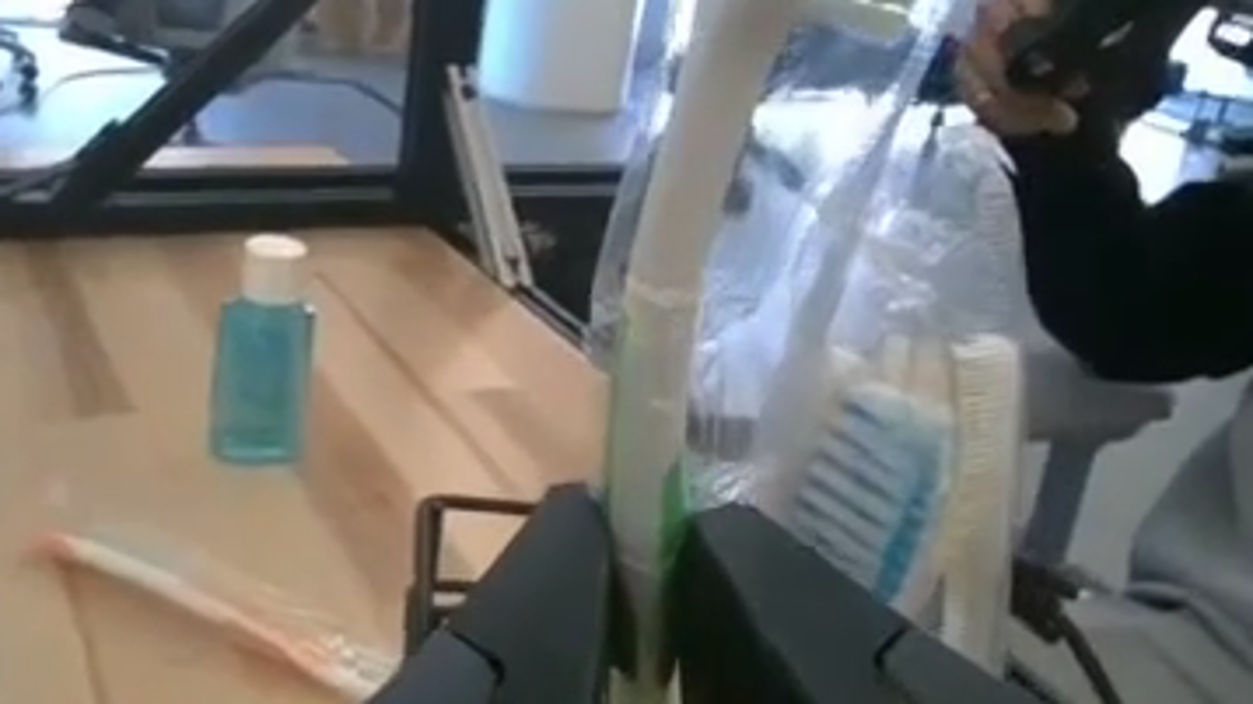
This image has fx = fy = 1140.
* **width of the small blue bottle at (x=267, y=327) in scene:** 36 millimetres
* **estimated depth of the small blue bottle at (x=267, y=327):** 428 millimetres
